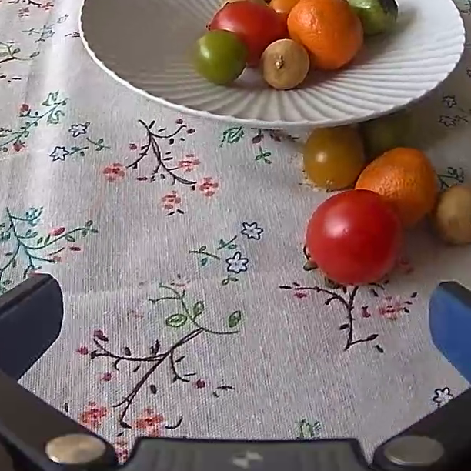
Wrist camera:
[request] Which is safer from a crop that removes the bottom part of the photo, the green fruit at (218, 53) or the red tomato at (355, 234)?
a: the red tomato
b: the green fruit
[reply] b
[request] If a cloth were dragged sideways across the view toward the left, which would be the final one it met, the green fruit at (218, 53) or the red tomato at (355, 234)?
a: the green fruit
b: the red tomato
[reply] a
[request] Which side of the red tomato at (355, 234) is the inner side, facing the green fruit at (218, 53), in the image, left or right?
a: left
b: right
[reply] a
